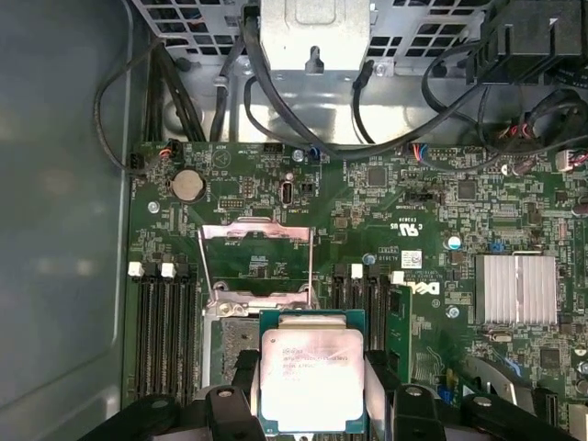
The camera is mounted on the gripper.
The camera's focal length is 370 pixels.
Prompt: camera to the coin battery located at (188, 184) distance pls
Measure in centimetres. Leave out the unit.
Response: 23.4

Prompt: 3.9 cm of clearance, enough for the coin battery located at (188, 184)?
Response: Yep

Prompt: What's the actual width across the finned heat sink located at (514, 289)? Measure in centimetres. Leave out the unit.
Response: 4.6

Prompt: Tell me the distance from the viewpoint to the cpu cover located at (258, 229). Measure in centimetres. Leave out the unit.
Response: 23.6

